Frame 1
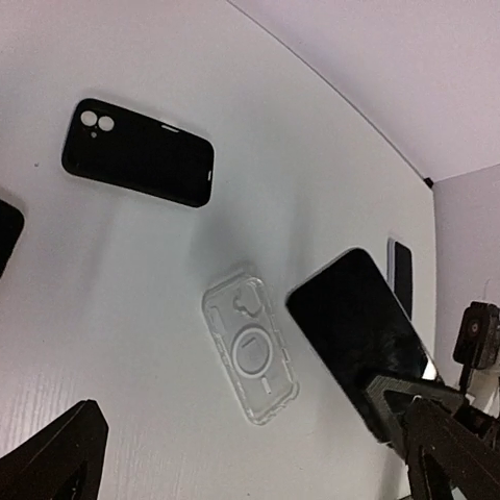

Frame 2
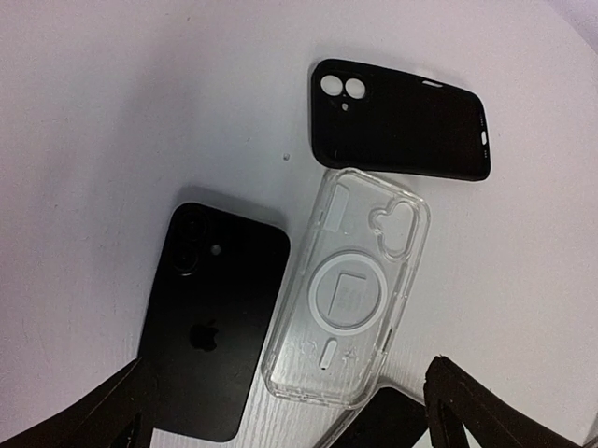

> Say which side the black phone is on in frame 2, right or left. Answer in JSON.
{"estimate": "right"}
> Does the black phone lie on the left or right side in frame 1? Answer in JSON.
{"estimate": "right"}
